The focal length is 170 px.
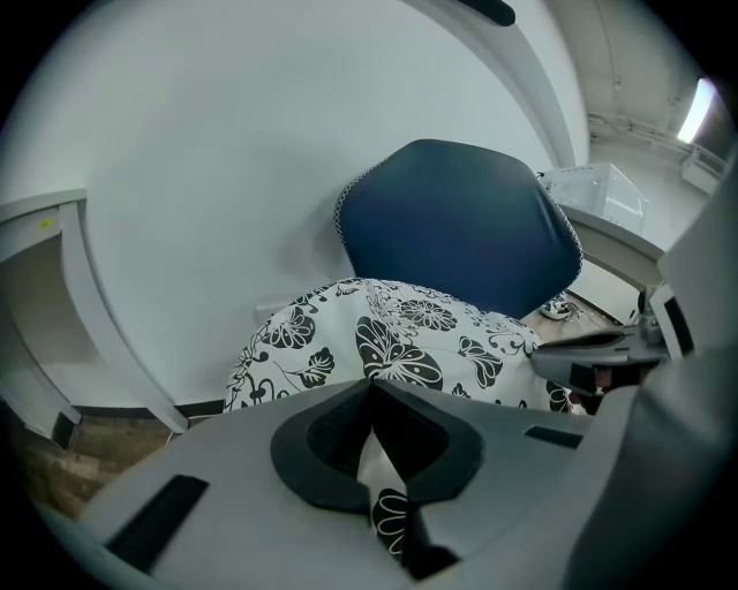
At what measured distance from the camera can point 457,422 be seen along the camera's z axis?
2.15 inches

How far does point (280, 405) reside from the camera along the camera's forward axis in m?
0.069

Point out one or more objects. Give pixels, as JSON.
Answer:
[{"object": "flowered cushion", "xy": [392, 335]}]

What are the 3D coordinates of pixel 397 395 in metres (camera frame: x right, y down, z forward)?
(0.014, 0.051, 0.080)

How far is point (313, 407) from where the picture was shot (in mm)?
68

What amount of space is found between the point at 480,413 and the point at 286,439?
76 mm

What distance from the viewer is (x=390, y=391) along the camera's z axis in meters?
0.085

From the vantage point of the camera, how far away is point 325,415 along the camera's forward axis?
62 mm

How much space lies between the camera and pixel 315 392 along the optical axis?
83 millimetres

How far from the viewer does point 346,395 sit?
0.262 ft

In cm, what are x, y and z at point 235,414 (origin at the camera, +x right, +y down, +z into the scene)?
(-5.9, 5.3, 5.6)

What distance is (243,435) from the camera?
4.5 centimetres
